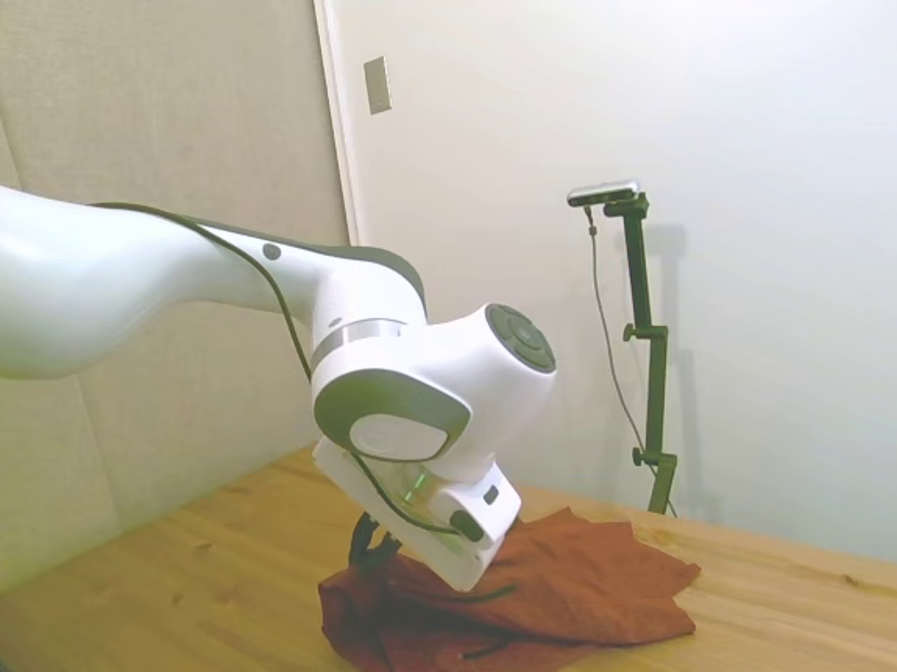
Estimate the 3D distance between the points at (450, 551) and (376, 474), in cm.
9.6
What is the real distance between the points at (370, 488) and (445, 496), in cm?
10.0
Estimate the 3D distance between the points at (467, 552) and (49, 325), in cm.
37.4
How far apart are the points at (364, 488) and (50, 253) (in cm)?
34.1
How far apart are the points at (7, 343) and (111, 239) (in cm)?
8.2
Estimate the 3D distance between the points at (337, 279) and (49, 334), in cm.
20.9
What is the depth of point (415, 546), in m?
0.577
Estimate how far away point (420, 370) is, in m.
0.422
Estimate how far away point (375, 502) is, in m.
0.584
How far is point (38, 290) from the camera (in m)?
0.329
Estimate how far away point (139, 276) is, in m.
0.379
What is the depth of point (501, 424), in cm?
45.6
